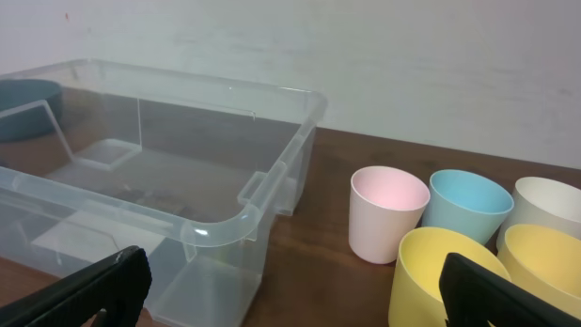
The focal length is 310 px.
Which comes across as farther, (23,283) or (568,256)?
(23,283)

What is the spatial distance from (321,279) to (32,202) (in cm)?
24.9

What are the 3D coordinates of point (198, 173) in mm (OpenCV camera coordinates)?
(-132, 14, 437)

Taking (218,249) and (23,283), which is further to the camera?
(23,283)

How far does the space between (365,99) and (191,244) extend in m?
0.472

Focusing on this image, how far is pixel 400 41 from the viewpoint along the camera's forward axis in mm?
498

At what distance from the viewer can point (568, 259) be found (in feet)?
0.821

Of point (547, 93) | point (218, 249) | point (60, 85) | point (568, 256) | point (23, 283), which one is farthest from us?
point (547, 93)

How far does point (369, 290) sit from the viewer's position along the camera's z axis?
29.3 centimetres

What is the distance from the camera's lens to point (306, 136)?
28.7cm

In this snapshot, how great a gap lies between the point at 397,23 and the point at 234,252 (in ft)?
1.497

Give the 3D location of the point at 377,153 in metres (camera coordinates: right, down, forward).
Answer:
(0.154, -0.017, 0.542)

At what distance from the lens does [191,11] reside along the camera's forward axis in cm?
56.5

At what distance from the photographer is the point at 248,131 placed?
0.408 meters

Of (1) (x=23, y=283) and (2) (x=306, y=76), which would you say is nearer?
(1) (x=23, y=283)

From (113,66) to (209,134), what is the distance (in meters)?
0.171

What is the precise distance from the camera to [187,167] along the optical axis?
44.9cm

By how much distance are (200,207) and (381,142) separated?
36.3 cm

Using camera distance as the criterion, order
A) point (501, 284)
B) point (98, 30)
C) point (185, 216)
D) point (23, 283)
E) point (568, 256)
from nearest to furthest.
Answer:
point (501, 284) → point (568, 256) → point (23, 283) → point (185, 216) → point (98, 30)

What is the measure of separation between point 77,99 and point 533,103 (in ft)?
2.369

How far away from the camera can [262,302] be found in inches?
10.88

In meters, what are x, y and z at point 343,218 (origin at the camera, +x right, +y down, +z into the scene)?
(0.067, 0.069, 0.385)

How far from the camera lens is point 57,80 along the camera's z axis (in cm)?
41.4
